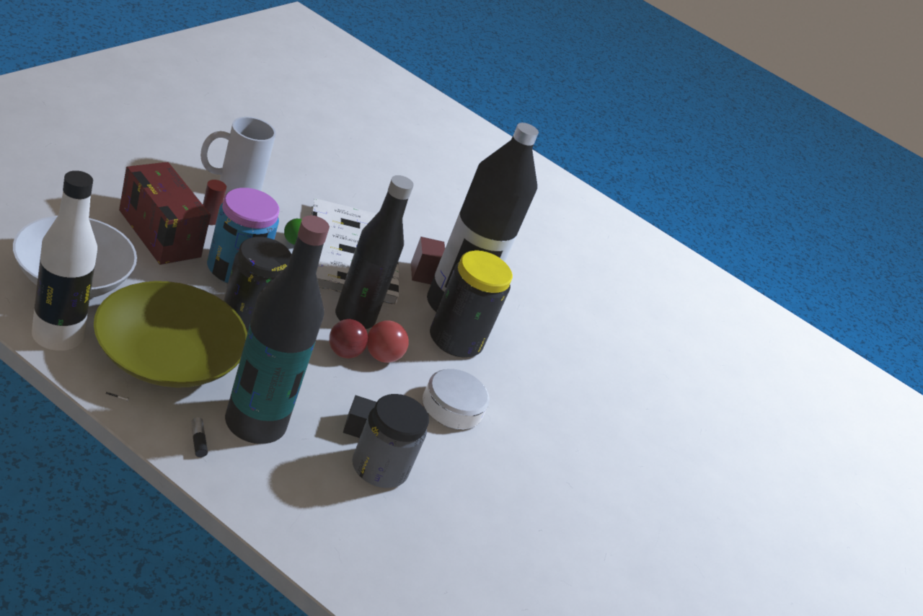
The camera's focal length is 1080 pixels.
Question: Give me the depth of the bottle at (279, 342). Give it in m. Format: JSON
Answer: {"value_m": 1.18}

Question: Is the bottle at (279, 342)'s width under 0.051 m? Format: JSON
Answer: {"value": false}

Question: How much does the jar at (391, 441) measure along its longest side, in m? Format: JSON
Answer: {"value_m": 0.11}

Question: What gripper opening do I need for the jar at (391, 441), in m? Format: JSON
Answer: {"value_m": 0.07}

